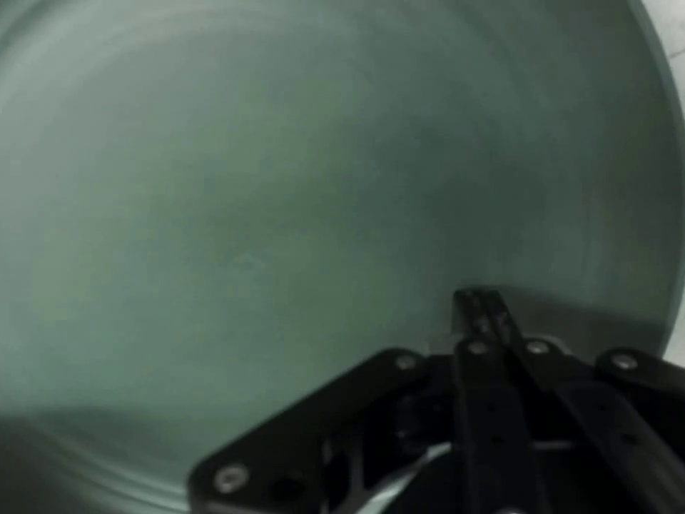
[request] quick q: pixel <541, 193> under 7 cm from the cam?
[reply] no
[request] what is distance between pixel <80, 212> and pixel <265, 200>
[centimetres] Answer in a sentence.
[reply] The distance separating pixel <80, 212> and pixel <265, 200> is roughly 5.7 cm.
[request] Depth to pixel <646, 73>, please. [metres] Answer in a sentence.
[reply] Pixel <646, 73> has a depth from the camera of 0.145 m.
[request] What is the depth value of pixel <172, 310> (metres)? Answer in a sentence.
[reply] The z-distance from the camera to pixel <172, 310> is 0.181 m.
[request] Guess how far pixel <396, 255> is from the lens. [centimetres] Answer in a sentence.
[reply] Measured from the camera, pixel <396, 255> is 17.0 cm away.
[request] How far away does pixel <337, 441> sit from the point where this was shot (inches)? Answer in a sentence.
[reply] From the viewpoint of this photo, pixel <337, 441> is 3.8 in away.
